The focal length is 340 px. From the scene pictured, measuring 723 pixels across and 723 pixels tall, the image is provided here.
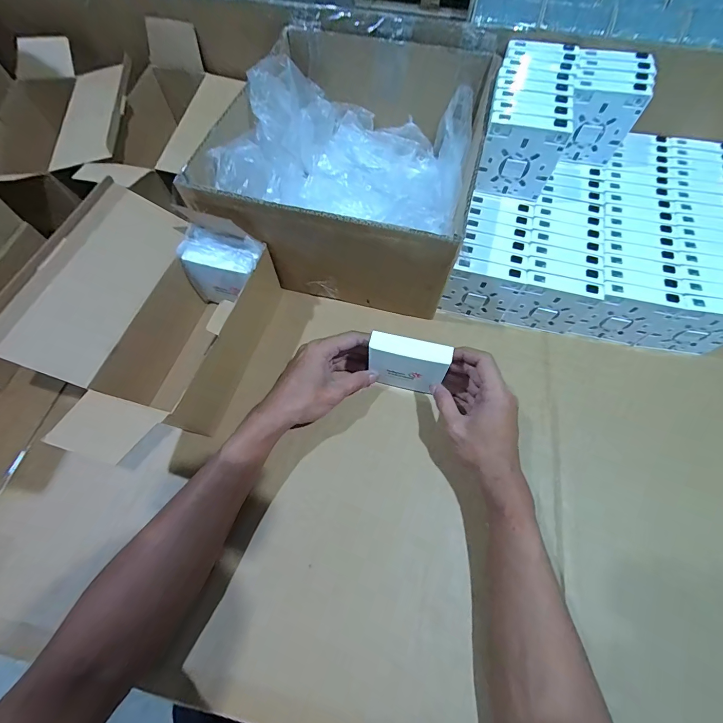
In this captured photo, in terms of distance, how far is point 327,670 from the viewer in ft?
1.009

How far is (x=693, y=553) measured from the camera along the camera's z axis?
1.270ft

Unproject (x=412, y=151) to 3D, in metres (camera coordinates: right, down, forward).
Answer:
(0.083, -0.342, 0.558)

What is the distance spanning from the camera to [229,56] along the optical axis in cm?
51.6

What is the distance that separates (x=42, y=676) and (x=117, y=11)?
783 mm

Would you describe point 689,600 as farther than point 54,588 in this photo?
Yes

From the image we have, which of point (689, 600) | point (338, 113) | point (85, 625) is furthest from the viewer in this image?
point (338, 113)

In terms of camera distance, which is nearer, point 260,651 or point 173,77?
point 260,651

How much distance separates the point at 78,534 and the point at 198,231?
349mm

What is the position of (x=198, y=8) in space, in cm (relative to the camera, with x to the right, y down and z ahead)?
(-22.5, -48.9, 47.5)

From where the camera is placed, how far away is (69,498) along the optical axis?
1.212ft

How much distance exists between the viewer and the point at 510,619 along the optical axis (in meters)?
0.287

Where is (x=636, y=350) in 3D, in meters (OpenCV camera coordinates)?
(0.364, -0.014, 0.452)

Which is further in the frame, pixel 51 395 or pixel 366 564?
pixel 51 395

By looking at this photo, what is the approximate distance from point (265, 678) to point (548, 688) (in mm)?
234

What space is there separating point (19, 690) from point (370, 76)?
2.417ft

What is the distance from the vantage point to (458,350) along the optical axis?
1.211 feet

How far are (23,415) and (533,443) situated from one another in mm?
602

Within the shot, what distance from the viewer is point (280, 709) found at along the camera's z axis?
0.294 metres

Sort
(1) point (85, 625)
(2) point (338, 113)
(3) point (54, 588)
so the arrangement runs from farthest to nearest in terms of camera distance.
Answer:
(2) point (338, 113), (3) point (54, 588), (1) point (85, 625)

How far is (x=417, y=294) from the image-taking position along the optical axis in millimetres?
413

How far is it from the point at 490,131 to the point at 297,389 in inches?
13.91

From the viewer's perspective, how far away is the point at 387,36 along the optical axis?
45.7 cm
